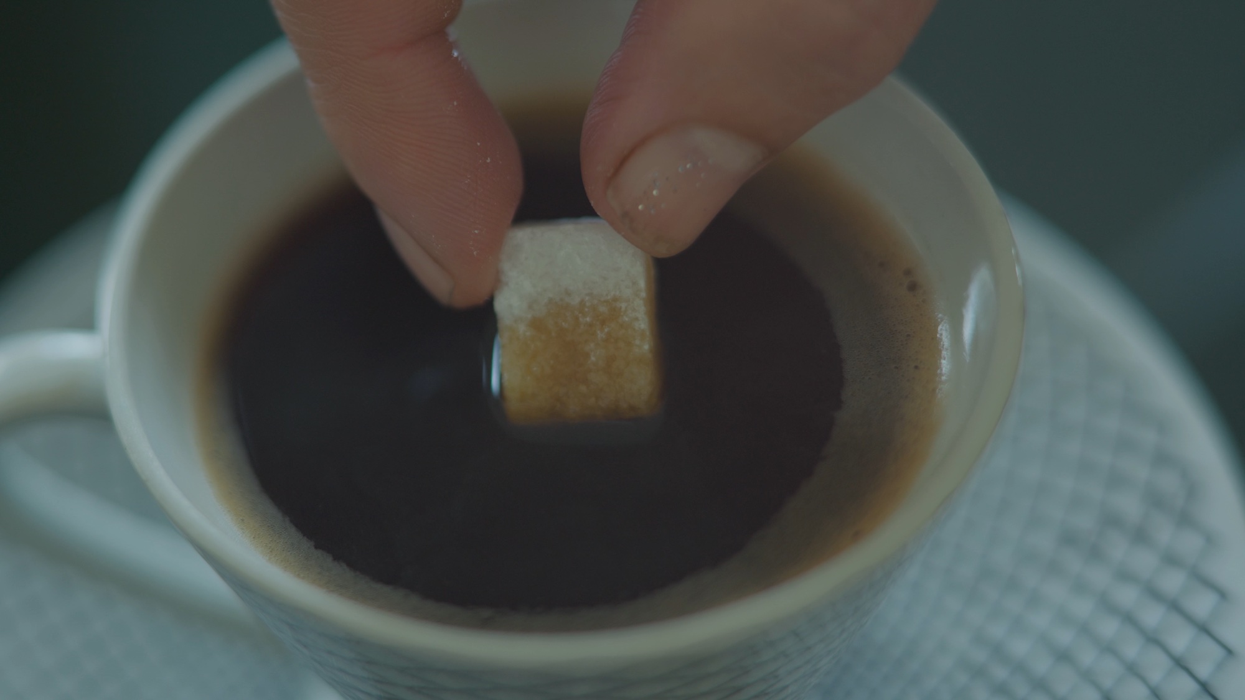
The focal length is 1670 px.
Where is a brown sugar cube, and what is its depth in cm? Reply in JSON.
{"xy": [575, 325], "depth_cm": 15.4}
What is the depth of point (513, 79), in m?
0.178
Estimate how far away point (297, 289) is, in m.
0.174
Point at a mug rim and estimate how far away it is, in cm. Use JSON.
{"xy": [538, 643], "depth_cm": 12.2}
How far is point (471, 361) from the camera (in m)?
0.168
